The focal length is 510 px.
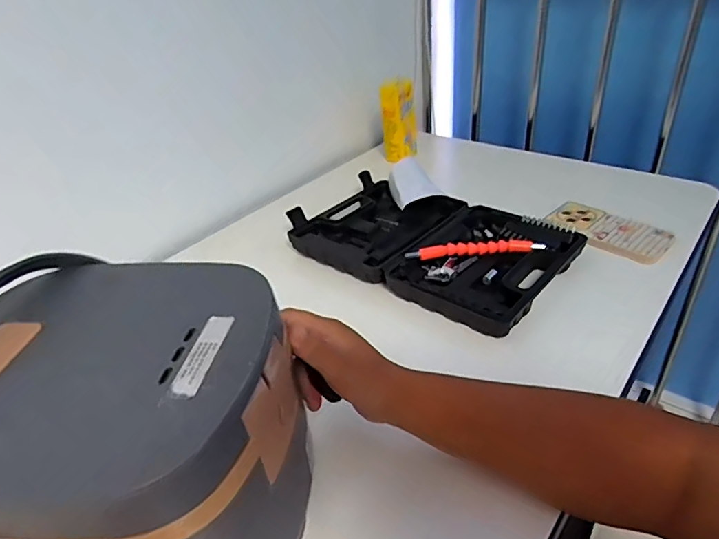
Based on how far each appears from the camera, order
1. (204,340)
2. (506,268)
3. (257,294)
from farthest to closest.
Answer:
(506,268) > (257,294) > (204,340)

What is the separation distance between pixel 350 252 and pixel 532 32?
0.68m

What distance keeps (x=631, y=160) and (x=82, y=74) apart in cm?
142.3

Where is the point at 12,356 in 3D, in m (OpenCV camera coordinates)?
(-0.195, 0.049, 0.298)

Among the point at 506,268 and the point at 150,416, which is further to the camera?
the point at 506,268

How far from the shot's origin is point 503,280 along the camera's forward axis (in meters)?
0.57

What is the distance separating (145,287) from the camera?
34.5 cm

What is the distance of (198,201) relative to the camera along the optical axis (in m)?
1.20

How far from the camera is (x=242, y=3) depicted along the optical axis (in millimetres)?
1098

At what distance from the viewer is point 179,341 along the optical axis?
293 millimetres

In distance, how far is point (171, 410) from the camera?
0.828 feet

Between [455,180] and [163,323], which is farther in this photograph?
[455,180]

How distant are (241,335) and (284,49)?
98.7 centimetres

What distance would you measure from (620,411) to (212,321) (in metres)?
0.30

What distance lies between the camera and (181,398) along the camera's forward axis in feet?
0.84

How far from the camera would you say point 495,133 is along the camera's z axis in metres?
1.15

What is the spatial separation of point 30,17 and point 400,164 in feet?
2.09

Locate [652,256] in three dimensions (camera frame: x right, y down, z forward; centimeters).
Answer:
(37.5, -1.7, 63.2)

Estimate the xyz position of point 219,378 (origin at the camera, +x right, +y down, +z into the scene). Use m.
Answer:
(-0.071, 0.056, 0.264)

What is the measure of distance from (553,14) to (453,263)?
2.076 feet

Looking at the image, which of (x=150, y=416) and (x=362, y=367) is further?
(x=362, y=367)

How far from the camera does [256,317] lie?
301 millimetres

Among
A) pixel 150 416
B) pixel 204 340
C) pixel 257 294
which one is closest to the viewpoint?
pixel 150 416
